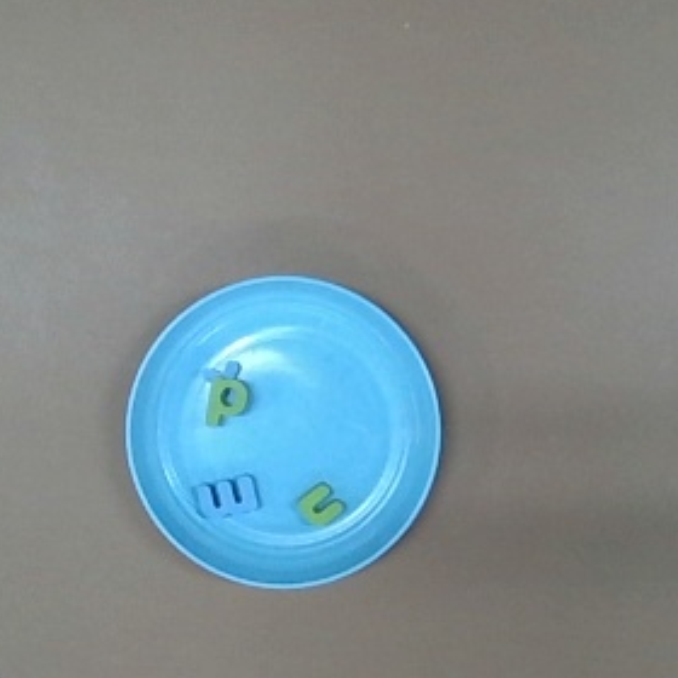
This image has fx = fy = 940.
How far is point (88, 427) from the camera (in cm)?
61.8
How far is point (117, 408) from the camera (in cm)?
61.8
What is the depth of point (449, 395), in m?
0.62
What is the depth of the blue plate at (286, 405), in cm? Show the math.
Actual size ≈ 20.0 cm
Opposite edges: (127, 432), (439, 432)
Size in the image = 439 - 127 = 312 px
Distance from the camera = focal length * actual size / size in the image = 940 * 20.0 / 312 = 60.3 cm
